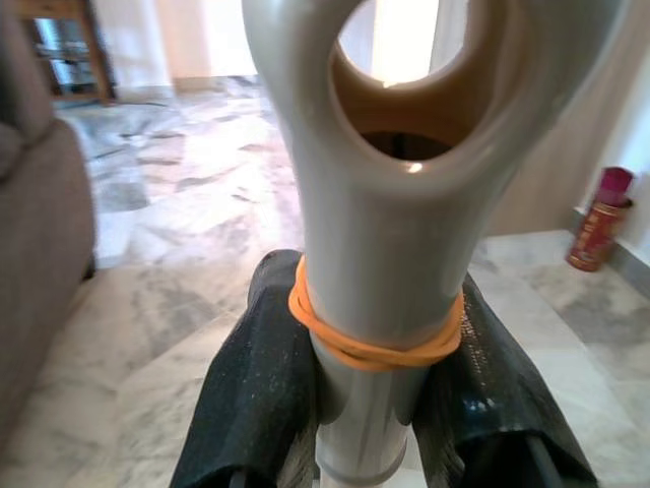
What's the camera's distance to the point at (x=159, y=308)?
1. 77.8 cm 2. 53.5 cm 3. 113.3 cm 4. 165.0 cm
3
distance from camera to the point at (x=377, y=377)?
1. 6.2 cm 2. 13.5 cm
1
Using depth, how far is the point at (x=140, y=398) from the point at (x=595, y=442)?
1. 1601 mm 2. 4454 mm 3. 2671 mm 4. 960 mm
4
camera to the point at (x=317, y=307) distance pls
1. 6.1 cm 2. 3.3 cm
1
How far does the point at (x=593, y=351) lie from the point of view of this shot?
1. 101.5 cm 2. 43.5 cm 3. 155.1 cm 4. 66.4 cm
1
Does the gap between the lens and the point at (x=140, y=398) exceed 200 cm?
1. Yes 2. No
2
